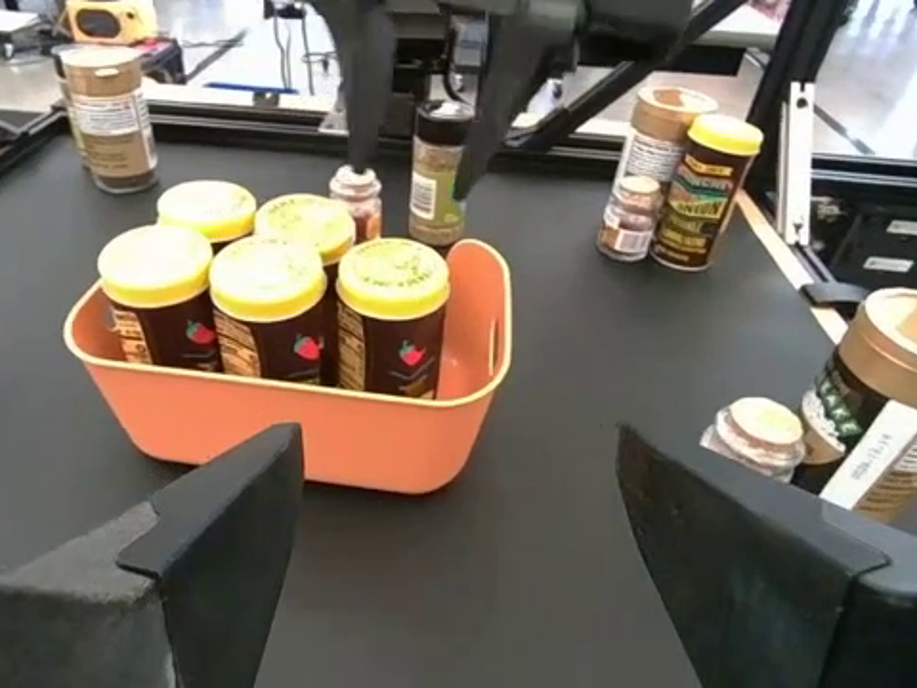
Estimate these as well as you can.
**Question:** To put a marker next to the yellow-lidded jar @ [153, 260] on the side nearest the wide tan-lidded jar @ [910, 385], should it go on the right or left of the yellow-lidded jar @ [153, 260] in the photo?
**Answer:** right

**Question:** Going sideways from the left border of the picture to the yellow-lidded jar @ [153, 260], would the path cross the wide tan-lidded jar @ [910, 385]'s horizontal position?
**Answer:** no

